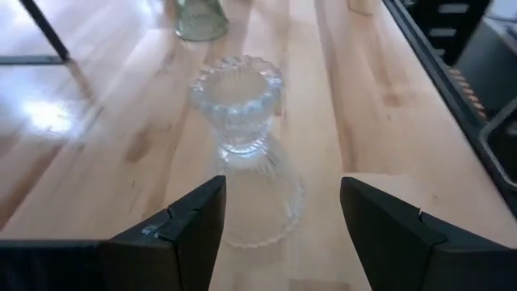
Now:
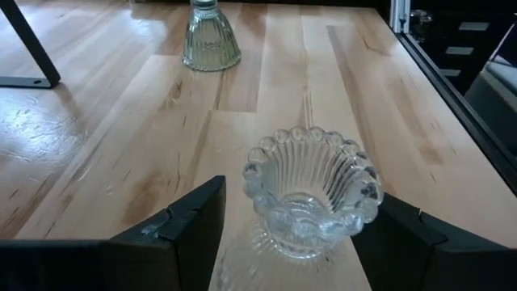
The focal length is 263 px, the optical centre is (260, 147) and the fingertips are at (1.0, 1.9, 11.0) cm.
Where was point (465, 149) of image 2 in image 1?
[426, 95]
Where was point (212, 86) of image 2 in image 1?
[200, 54]
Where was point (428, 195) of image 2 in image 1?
[383, 133]
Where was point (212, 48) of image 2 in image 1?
[201, 20]
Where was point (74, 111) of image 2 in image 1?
[83, 82]
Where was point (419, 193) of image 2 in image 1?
[375, 132]
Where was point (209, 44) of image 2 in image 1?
[197, 16]
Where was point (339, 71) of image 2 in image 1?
[319, 34]
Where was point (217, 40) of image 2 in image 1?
[205, 11]
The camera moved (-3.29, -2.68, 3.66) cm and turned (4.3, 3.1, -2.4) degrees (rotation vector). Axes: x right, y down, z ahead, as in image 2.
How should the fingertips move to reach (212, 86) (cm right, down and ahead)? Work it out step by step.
Same point in image 1: (200, 54)
Lens distortion: small
Without the rotation = (200, 54) rotated by (-4.3, -3.1, 2.4) degrees = (190, 72)
Parallax in x = 190 − 212 = -22 px
Pixels from centre = 190 − 260 = -70 px
Depth = (focal length × move right − pixels from centre × move ahead) ÷ parallax = (263 × (-3.29) − (-70) × 3.66) ÷ (-22) = (-865.27 − (-256.2)) ÷ (-22) = -609.07 ÷ (-22) = 27.7 cm
Right of the camera = (x − centre x) × depth ÷ focal length = (212 − 260) × 27.7 ÷ 263 = -5.1 cm
Down from the camera = (y − centre y) × depth ÷ focal length = (86 − 147) × 27.7 ÷ 263 = -6.4 cm
From the fingertips = (right, down, depth) − fingertips = (-5.1, -6.4, 27.7) − (1.0, 1.9, 11.0) = (-6.1, -8.3, 16.7) cm
Between the fingers? no
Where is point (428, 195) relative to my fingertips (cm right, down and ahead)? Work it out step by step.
Same point in image 1: (383, 133)
Lens distortion: small
Without the rotation = (383, 133) rotated by (-4.3, -3.1, 2.4) degrees = (366, 158)
Parallax in x = 366 − 428 = -62 px
Pixels from centre = 366 − 260 = 106 px
Depth = (focal length × move right − pixels from centre × move ahead) ÷ parallax = (263 × (-3.29) − 106 × 3.66) ÷ (-62) = (-865.27 − 387.96) ÷ (-62) = -1253.23 ÷ (-62) = 20.2 cm
Right of the camera ≈ 13.1 cm
Down from the camera ≈ 3.7 cm
From the fingertips = (right, down, depth) − fingertips = (13.1, 3.7, 20.2) − (1.0, 1.9, 11.0) = (12.1, 1.8, 9.2) cm
Between the fingers? no
